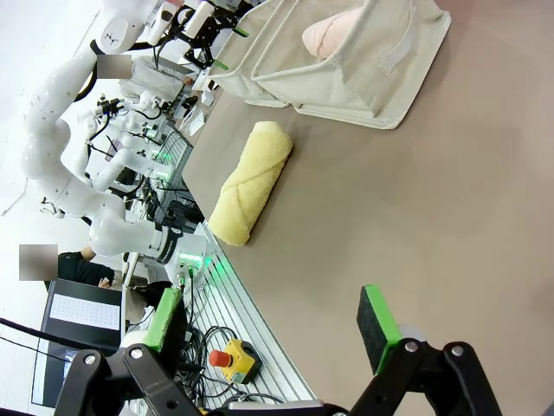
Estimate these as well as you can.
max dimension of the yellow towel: 22.1 cm
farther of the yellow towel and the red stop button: the red stop button
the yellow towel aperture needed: 7.8 cm
